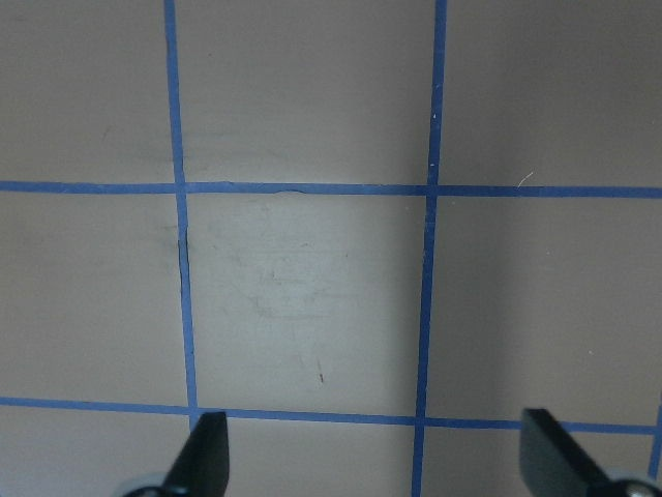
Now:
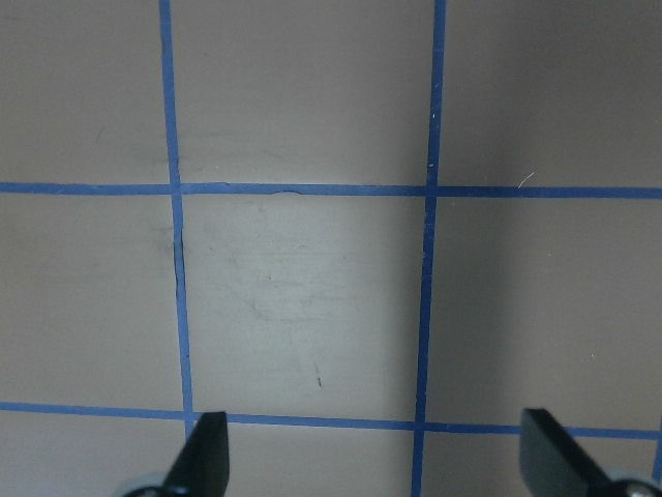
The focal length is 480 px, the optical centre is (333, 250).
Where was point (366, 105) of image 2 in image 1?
[368, 105]
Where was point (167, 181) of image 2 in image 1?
[172, 180]
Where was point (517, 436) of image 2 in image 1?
[518, 431]
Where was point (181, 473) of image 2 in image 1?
on the gripper
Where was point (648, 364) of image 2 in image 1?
[645, 361]
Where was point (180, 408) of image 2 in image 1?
[184, 403]
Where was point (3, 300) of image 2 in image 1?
[10, 298]
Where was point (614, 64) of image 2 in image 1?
[613, 65]
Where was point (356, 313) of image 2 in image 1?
[358, 310]
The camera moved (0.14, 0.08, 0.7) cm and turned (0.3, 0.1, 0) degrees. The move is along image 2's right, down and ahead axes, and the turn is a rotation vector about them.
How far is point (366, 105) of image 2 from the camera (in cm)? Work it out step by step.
Match in image 1: (368, 105)
Lens distortion: small
Corrected for the turn = (368, 105) rotated by (-0.3, -0.1, 0) degrees = (367, 108)
Disparity in y = 108 - 105 = 3 px, too small to triangulate
Depth by eye ≈ 42.5 cm
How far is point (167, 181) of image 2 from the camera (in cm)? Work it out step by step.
Match in image 1: (172, 180)
Lens distortion: small
Corrected for the turn = (172, 180) rotated by (-0.3, -0.1, 0) degrees = (171, 183)
Disparity in x = 171 - 167 = 4 px, too small to triangulate
Depth by eye ≈ 45.1 cm
